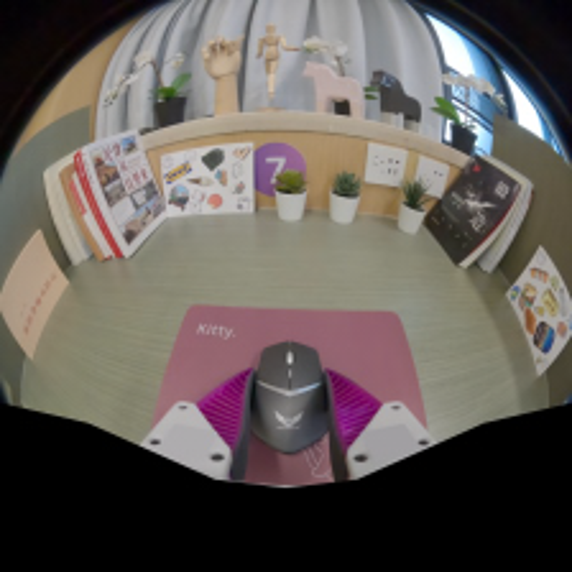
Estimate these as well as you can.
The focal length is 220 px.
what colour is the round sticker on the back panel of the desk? Purple
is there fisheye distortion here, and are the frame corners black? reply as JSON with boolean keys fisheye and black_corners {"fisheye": true, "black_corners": true}
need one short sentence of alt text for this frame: A robot gripper closes around a computer mouse on a desk with books and small potted plants.
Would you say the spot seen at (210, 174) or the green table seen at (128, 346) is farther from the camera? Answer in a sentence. Of the two, the spot seen at (210, 174) and the green table seen at (128, 346), the farther is the spot seen at (210, 174).
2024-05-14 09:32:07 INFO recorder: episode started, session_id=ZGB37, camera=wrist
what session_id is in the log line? ZGB37
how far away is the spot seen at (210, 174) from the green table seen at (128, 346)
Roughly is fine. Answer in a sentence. The vector from the green table seen at (128, 346) to the spot seen at (210, 174) has a length of 357 millimeters.
